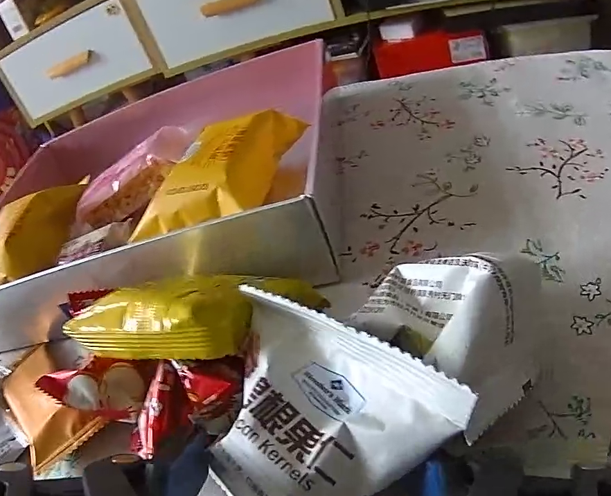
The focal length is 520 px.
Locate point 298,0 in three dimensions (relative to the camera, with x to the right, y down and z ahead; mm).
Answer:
(-13, -479, 913)

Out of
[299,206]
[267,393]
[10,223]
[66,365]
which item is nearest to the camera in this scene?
[267,393]

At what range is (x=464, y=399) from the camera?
95 millimetres

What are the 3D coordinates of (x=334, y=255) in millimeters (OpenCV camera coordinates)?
(12, 3, 214)

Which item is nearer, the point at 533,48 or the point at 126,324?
the point at 126,324

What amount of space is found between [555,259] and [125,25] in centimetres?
101.4

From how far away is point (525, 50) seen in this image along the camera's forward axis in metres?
0.944

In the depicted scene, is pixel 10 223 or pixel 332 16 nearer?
pixel 10 223

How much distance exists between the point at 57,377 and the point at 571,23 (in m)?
1.092

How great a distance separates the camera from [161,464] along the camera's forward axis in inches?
3.82

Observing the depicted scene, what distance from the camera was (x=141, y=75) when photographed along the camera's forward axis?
1046mm

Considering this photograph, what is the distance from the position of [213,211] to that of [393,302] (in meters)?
0.114

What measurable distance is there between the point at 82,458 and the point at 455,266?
6.59 inches

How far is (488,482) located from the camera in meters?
0.079

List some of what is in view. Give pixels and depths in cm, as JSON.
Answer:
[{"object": "white nut packet", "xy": [339, 419], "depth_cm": 11.2}]

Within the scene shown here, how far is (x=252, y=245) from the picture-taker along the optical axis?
0.690 feet

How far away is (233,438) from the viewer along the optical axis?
0.120 m

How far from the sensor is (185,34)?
0.975 metres
